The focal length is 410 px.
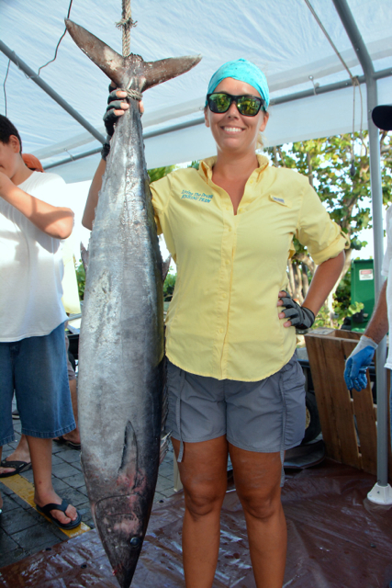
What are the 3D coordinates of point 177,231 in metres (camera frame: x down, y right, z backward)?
(-0.24, -0.07, -1.56)

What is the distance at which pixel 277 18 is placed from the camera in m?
2.64

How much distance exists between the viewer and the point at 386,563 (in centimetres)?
207

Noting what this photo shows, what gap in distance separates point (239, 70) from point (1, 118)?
137 centimetres

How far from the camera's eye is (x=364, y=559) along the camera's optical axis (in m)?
2.10

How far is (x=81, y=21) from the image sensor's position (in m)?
2.90

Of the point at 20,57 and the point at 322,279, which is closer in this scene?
the point at 322,279

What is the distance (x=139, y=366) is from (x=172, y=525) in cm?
139

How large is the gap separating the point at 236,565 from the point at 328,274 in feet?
4.93

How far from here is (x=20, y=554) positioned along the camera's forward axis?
2.21 metres

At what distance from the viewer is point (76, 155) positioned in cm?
466

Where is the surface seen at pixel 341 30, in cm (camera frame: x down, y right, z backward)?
(-169, 93, -263)

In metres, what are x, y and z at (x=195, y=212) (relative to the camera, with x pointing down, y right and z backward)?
(-0.31, 0.00, -1.54)

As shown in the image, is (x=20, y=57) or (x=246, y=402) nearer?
(x=246, y=402)

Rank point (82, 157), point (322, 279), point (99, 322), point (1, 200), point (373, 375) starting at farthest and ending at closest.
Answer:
point (82, 157)
point (373, 375)
point (1, 200)
point (322, 279)
point (99, 322)

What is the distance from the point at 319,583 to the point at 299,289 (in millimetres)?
7795

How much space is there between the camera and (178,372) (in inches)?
63.1

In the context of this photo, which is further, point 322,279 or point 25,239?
point 25,239

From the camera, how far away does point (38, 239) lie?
226 centimetres

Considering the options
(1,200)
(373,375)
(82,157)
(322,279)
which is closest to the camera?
(322,279)

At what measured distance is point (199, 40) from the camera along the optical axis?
9.59 feet

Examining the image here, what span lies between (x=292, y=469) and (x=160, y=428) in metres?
1.92

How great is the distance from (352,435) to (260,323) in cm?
202
